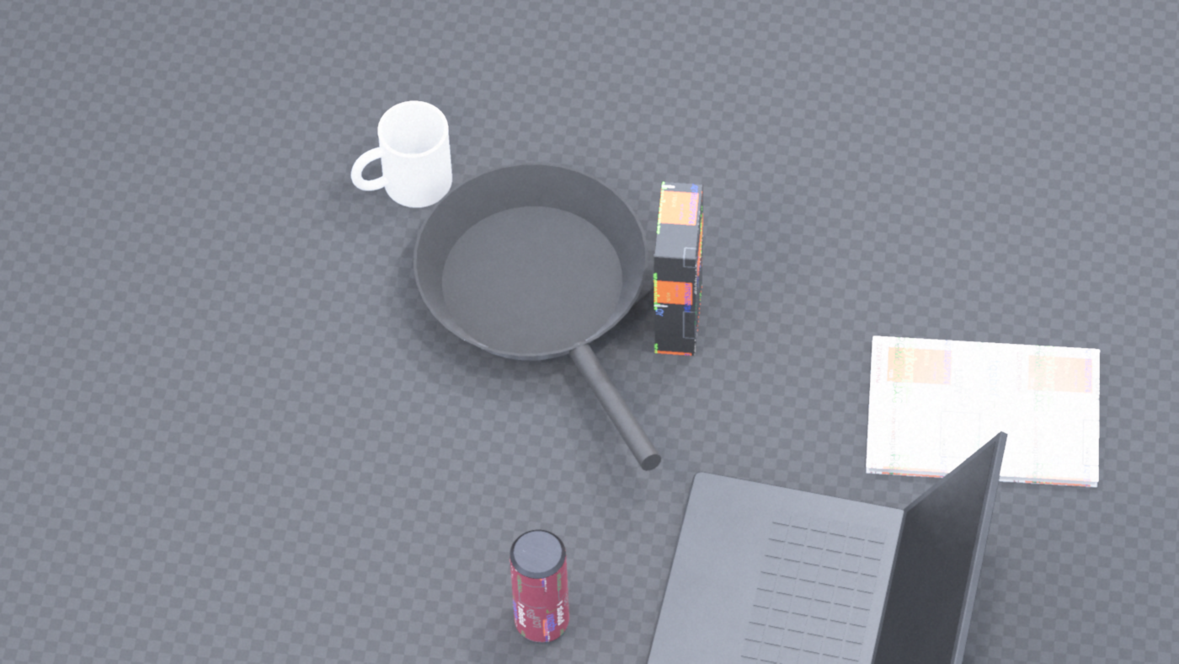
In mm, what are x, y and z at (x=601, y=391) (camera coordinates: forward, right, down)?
(3671, 12, 59)

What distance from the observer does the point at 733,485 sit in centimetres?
365.8

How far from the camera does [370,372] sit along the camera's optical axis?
12.315ft

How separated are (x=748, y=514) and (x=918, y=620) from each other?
243 millimetres

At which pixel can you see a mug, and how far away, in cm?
[410,155], 379.2 cm

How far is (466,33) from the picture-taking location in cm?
399.1

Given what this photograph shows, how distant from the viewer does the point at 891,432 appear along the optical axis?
145.24 inches

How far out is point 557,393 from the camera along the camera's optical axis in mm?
3735

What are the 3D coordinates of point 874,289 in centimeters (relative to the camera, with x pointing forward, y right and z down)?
(379.7, 29.3, -4.4)

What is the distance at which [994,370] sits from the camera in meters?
3.727

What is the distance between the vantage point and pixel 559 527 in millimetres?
3649

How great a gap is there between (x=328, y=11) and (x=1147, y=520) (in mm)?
1055

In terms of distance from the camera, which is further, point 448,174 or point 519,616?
point 448,174

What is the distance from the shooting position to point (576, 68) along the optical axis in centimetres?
396.1

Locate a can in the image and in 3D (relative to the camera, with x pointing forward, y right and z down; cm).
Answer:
(540, 586), at (348.1, -4.6, 23.9)

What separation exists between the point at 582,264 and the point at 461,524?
1.080 ft

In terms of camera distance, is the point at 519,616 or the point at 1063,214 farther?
the point at 1063,214

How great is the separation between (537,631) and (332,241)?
526 mm
